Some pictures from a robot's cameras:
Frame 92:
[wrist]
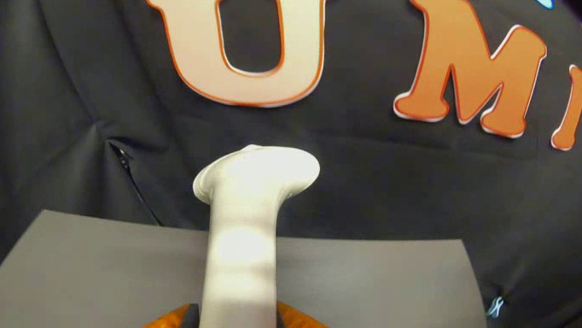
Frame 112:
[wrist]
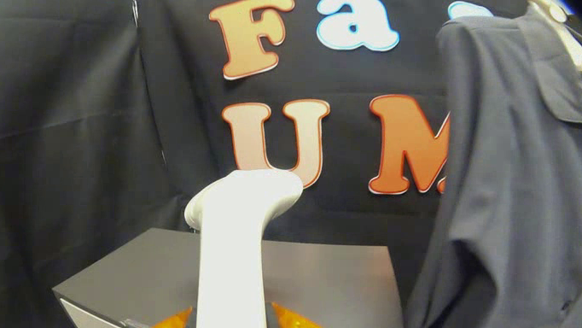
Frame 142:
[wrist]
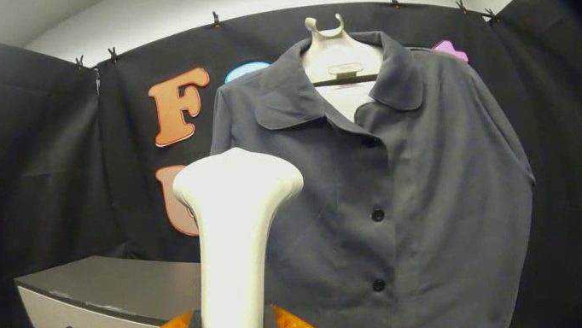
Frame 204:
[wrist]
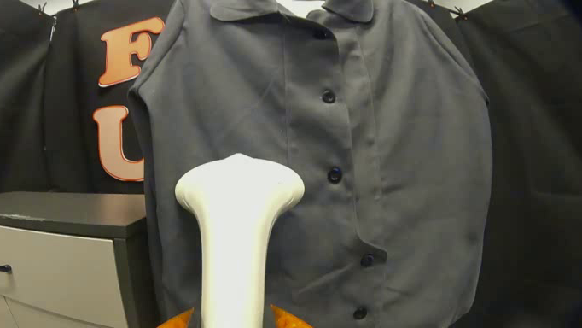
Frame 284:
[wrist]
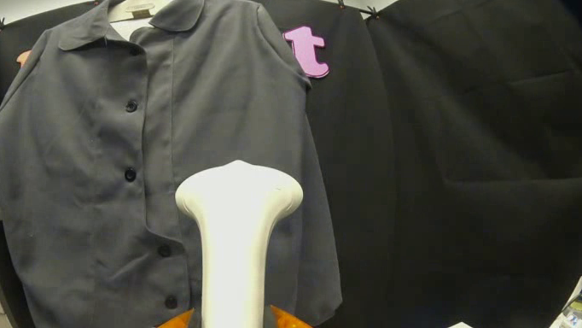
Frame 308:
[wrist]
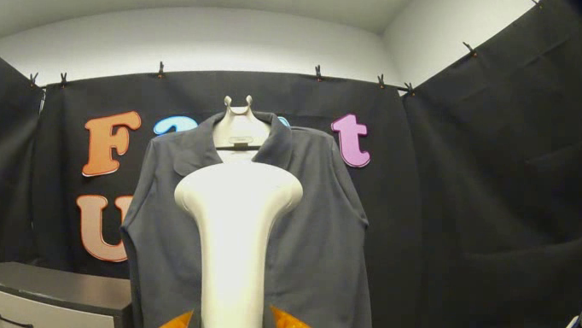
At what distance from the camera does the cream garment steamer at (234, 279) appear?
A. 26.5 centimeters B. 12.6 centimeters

B

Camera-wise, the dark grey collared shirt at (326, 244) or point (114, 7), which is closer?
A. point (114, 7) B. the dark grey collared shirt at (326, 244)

B

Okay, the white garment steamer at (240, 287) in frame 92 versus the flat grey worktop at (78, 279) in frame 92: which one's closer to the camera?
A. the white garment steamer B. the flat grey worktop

A

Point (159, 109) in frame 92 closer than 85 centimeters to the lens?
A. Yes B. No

A

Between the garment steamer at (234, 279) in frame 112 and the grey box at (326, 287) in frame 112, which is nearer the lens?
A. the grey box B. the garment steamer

B

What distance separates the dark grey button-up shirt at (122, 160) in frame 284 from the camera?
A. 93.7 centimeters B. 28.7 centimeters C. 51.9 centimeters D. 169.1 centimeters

B

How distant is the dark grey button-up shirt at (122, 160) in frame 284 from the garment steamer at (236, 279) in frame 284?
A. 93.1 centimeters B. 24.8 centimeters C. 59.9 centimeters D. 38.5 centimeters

B

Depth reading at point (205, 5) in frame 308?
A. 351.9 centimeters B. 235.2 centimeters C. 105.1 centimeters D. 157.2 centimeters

B

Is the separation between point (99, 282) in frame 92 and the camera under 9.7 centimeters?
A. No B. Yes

A

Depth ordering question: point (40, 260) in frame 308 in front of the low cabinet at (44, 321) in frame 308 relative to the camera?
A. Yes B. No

B

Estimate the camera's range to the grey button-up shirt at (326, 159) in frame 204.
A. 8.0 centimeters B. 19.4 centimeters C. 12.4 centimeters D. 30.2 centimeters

D

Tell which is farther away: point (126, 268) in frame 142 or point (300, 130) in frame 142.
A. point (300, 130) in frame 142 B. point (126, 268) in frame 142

B

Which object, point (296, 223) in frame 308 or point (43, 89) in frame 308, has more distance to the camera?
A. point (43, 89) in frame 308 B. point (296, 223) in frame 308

A

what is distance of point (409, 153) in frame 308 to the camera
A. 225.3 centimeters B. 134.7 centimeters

B

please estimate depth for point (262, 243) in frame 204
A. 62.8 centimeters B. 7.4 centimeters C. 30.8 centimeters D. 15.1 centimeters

D

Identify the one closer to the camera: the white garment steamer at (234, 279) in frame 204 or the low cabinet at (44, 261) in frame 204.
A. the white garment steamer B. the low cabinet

A

